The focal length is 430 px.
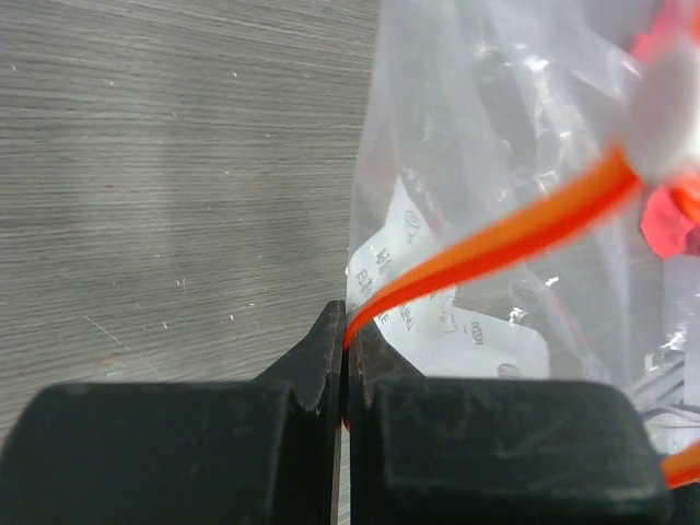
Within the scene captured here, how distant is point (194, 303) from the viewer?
224 millimetres

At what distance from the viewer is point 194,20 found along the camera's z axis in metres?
0.217

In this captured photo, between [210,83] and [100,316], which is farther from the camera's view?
[210,83]

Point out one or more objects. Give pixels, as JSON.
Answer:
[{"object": "orange-red zipper strip", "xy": [492, 245]}, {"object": "white printed label", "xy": [459, 317]}, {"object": "bag", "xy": [482, 142]}]

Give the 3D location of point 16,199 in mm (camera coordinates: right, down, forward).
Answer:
(-141, -28, 180)

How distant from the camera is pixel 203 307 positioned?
0.227m

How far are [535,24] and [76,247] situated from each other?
16.44 inches

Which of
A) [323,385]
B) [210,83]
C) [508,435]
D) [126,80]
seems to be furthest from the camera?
[210,83]

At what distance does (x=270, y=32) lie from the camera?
24.0 centimetres

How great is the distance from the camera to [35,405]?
0.112 feet

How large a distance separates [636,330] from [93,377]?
59.6 cm

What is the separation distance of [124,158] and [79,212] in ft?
0.107

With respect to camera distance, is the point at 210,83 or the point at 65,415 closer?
the point at 65,415

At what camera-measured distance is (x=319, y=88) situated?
0.260 metres

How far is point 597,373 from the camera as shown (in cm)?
53.1

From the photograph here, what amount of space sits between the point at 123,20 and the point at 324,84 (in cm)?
11.1

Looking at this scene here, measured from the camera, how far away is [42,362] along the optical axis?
18.7 cm

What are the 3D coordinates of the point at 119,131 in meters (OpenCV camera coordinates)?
(-0.109, -0.063, 0.200)
